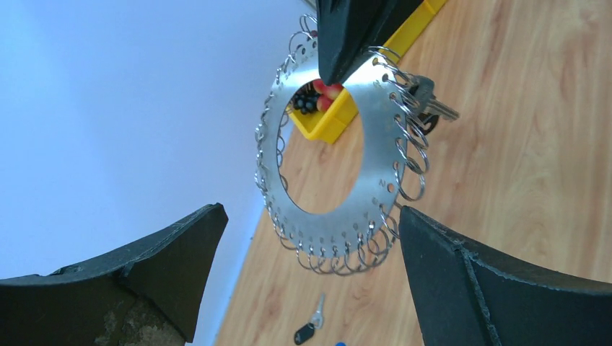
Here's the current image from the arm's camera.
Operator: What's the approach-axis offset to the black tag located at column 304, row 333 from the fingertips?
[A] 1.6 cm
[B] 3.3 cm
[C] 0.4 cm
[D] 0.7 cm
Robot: B
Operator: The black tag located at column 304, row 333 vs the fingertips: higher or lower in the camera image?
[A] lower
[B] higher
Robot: A
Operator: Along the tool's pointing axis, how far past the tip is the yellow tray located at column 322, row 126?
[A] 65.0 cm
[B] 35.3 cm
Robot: B
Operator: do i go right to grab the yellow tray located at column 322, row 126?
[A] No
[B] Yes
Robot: B
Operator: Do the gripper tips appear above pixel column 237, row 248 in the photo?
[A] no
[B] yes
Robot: B
